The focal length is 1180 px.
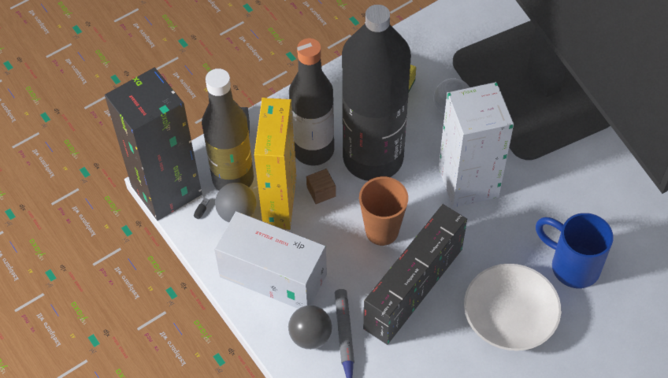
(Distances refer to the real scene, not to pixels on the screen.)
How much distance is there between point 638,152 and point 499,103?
18.9 cm

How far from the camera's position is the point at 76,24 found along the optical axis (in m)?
2.77

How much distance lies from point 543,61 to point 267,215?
0.46 m

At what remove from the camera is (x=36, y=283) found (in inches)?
94.80

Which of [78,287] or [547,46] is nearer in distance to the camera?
[547,46]

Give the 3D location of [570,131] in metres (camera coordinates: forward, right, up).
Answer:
(1.708, 0.342, 0.084)

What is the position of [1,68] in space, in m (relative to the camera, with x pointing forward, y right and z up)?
(2.703, -0.761, 0.276)

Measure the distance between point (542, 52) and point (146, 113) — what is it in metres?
0.58

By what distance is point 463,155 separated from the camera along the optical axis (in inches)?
60.73

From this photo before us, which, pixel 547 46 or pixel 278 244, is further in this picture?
pixel 547 46

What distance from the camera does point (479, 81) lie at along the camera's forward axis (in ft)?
5.76

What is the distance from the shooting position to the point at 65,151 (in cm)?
257.9

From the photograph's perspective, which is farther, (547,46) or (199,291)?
(199,291)

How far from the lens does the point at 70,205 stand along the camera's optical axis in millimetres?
2507

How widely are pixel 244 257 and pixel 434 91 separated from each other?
16.73 inches

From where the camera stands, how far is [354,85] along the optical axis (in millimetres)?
1503

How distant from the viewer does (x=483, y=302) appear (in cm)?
156.8

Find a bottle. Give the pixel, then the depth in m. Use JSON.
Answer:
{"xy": [226, 134], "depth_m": 1.546}
